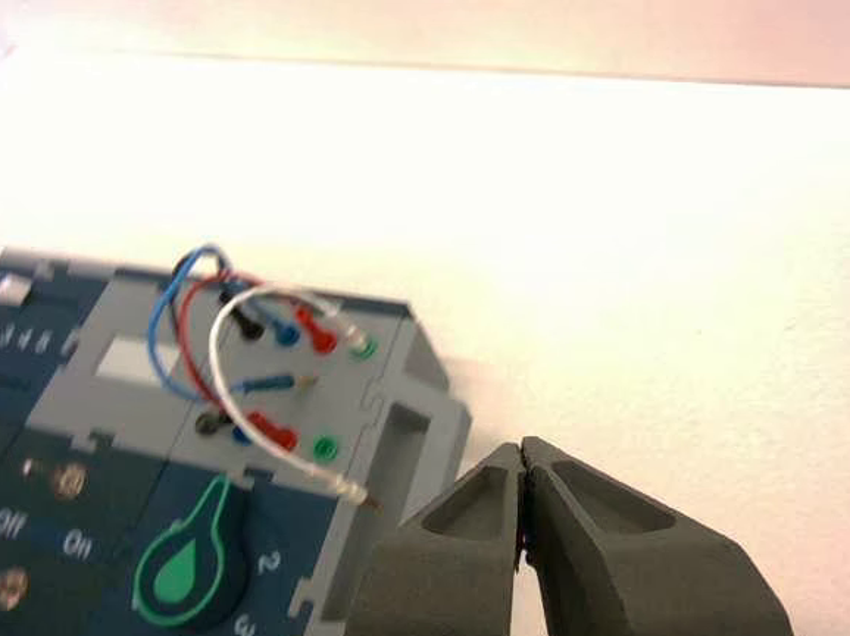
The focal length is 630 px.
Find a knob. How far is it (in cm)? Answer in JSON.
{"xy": [193, 566], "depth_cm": 26.7}
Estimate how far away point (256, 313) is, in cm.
34.7
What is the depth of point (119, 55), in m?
0.630
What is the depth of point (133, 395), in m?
0.340
